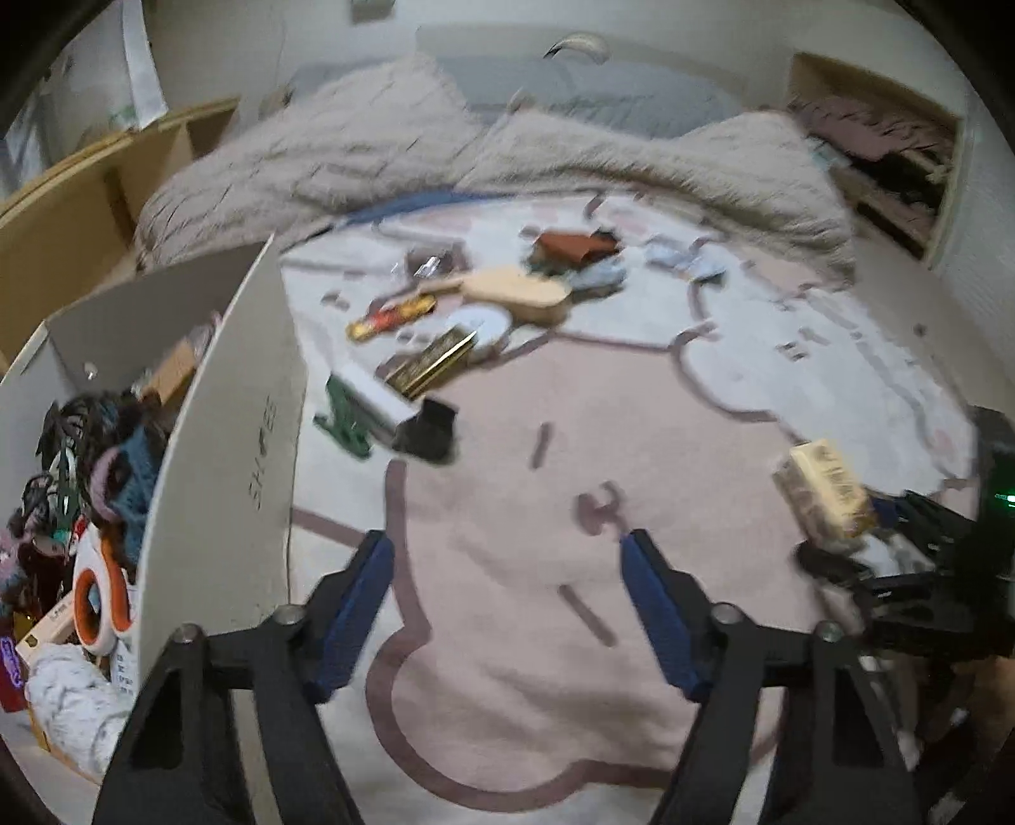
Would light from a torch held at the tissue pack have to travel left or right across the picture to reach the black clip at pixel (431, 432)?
Left
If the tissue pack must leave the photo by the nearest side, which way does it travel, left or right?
Right
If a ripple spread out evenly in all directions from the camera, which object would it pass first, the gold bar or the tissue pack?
The tissue pack
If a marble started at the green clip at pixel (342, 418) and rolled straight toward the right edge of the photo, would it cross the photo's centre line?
Yes
